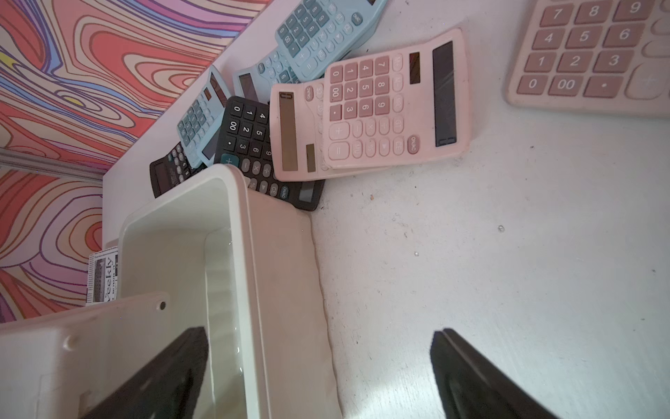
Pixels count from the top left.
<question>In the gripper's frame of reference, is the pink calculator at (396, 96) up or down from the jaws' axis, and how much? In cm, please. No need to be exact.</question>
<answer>up by 8</answer>
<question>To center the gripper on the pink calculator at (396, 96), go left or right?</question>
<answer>right</answer>
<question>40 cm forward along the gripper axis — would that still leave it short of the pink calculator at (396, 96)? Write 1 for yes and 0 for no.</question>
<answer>0</answer>
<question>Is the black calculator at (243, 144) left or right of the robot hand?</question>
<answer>left</answer>
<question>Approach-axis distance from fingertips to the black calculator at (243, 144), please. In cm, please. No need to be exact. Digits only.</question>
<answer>25</answer>
